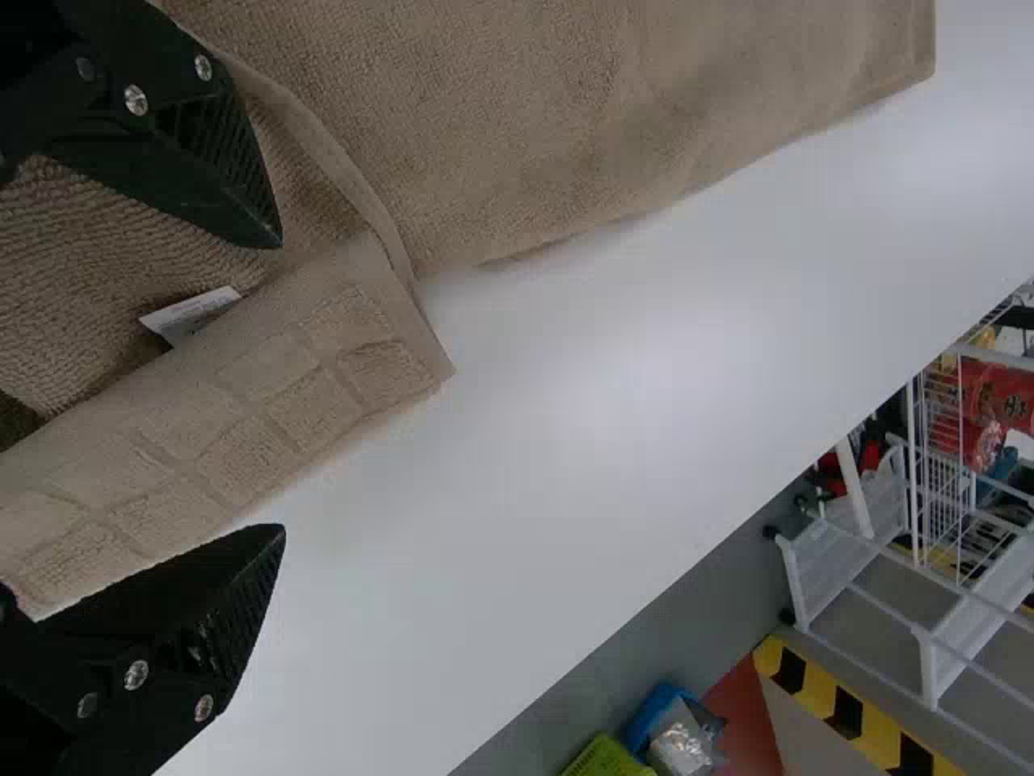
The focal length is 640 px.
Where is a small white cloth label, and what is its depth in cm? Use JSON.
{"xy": [188, 312], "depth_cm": 20.5}
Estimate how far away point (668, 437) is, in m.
0.36
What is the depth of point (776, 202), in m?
0.36
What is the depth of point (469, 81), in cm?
23.7
